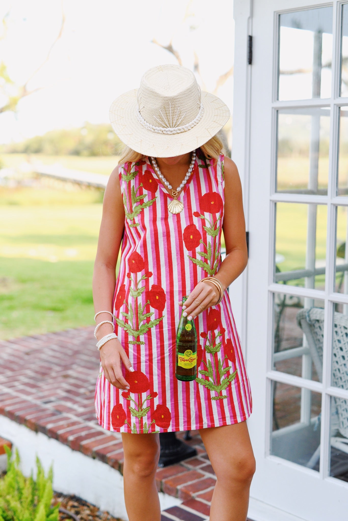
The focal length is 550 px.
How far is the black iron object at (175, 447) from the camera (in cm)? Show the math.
Endpoints: (160, 451), (196, 451)
Physical size ~ 20.1 cm
Size in the image = 196 - 160 = 36 px
Distance from the camera = focal length * physical size / size in the image = 550 * 20.1 / 36 = 307.1 cm
